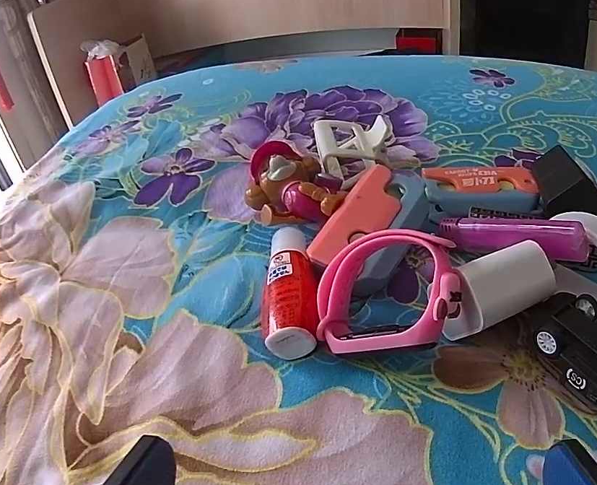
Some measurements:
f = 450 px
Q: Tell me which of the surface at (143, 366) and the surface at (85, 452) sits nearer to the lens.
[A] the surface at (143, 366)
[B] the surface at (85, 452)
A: [B]
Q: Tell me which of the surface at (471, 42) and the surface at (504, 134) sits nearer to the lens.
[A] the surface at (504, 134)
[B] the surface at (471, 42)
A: [A]
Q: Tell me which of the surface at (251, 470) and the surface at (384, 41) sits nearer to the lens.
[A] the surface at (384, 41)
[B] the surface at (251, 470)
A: [B]
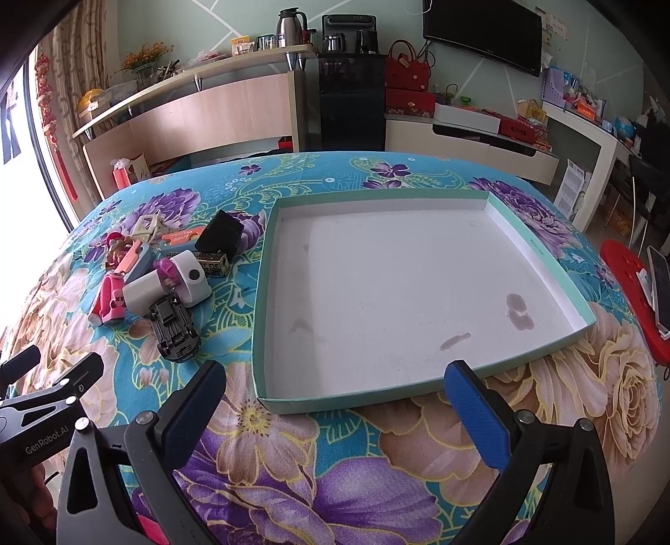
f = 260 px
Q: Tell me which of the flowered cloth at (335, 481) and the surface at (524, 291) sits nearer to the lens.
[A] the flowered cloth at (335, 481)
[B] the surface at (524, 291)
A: [A]
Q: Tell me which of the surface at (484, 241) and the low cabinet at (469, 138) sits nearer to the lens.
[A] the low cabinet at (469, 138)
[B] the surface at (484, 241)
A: [B]
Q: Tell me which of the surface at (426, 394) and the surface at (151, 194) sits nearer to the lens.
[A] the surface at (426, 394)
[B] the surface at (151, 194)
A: [A]
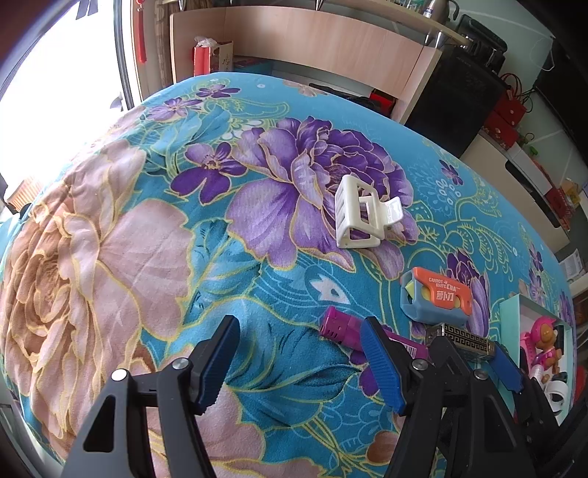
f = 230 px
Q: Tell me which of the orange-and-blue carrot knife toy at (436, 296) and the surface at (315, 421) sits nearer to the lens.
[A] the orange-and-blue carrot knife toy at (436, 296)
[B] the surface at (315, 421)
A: [B]
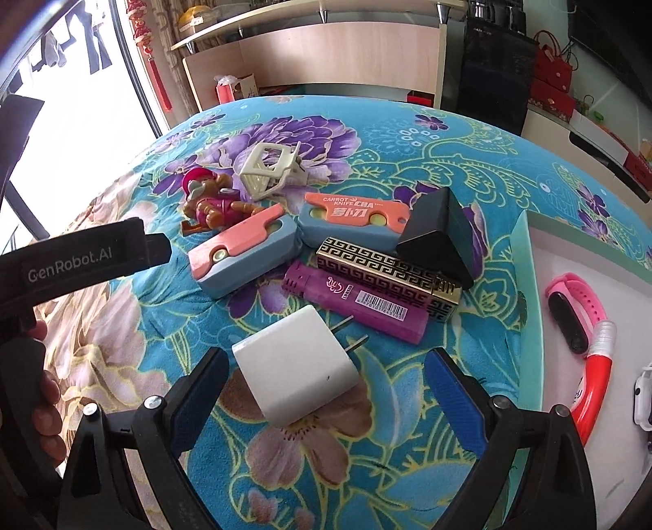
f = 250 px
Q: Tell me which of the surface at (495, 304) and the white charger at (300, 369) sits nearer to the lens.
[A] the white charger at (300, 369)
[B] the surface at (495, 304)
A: [A]
